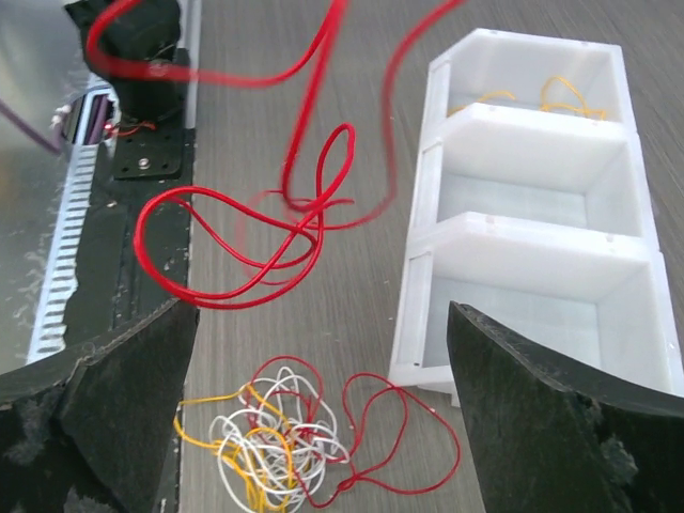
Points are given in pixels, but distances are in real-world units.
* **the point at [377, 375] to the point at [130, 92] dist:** 35.8 cm
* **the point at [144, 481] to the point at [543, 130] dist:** 40.4 cm
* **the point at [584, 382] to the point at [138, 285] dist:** 39.0 cm
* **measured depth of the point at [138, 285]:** 40.3 cm
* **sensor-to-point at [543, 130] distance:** 40.5 cm
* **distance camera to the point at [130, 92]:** 44.8 cm
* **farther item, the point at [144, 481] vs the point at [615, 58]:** the point at [615, 58]
